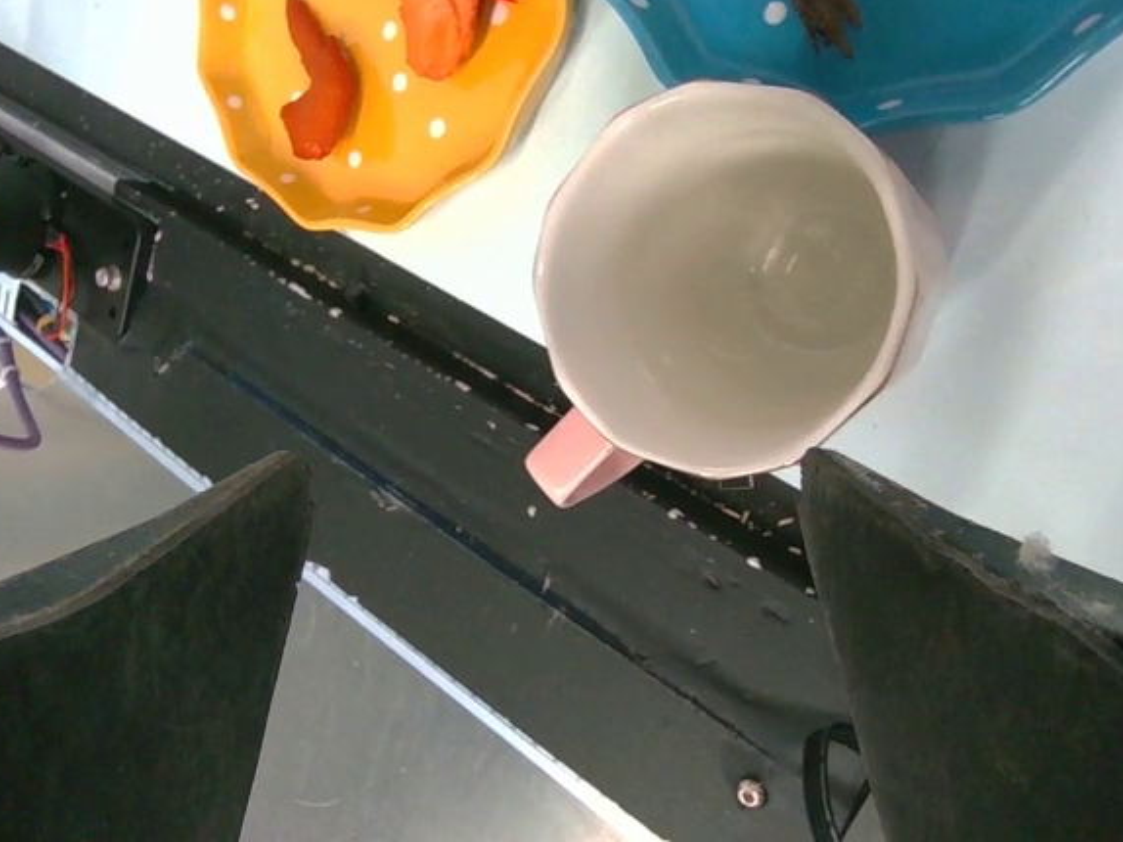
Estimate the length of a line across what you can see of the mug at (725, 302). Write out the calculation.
Actual size ≈ 8.1 cm
Edge pixels: (688, 85), (756, 475)
Size in the image = √((756 - 688)² + (475 - 85)²) = 396 px
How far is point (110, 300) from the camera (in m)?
0.450
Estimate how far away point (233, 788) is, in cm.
11.4
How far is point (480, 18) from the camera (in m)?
0.317
